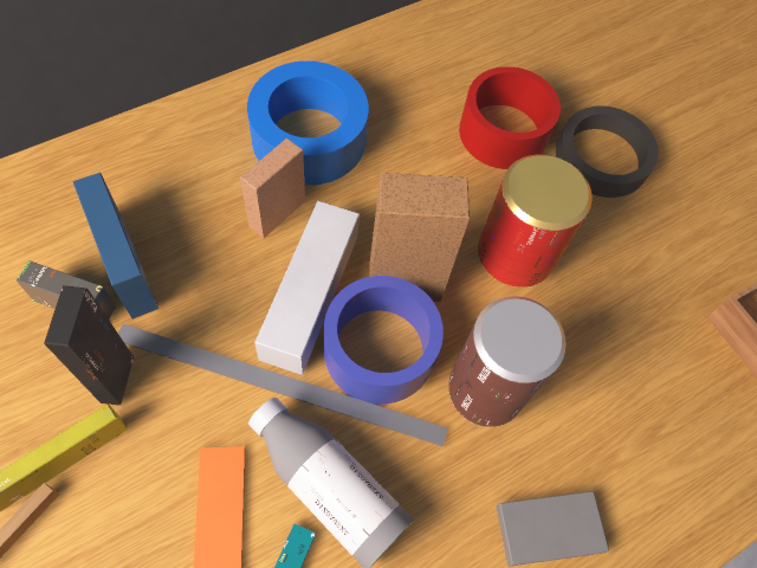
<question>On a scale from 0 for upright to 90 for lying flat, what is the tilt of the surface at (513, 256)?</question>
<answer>~0°.</answer>
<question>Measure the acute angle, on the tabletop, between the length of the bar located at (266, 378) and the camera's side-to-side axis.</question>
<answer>~17°.</answer>
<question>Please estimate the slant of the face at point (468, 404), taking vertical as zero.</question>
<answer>~0°.</answer>
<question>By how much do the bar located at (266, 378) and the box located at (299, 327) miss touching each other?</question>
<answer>~0.006 m.</answer>
